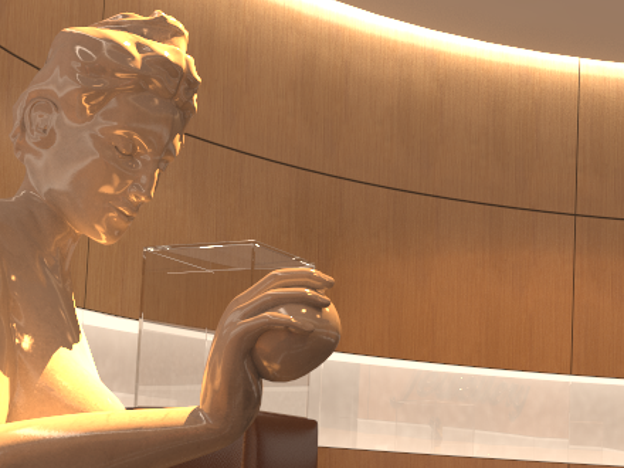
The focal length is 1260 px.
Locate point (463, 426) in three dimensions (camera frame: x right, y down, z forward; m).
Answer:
(0.67, 0.86, 5.61)

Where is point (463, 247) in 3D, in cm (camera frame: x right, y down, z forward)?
(68, 6, 574)

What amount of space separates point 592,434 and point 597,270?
763mm

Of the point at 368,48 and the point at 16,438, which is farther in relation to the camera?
the point at 368,48

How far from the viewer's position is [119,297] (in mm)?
4469

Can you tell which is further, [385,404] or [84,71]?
[385,404]

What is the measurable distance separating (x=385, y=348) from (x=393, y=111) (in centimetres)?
105

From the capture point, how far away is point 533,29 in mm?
5669

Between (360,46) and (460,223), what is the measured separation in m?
0.90

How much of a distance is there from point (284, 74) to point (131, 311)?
1.34 metres

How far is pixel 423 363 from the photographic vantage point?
556 centimetres

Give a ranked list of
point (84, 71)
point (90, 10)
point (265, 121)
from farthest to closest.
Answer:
point (265, 121), point (90, 10), point (84, 71)

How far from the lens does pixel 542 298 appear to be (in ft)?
19.2

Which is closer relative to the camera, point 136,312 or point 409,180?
point 136,312

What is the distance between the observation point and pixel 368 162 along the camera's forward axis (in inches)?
218

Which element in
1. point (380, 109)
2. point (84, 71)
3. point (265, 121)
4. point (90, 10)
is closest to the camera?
point (84, 71)

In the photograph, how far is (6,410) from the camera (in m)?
1.24

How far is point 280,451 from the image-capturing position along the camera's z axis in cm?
370

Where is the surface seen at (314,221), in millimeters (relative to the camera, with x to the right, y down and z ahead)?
(7, -48, 5320)

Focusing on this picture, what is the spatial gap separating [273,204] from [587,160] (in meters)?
1.70

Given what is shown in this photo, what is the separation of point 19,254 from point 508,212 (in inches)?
184

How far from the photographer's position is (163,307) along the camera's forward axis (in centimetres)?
383

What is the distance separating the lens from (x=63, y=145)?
1.44m
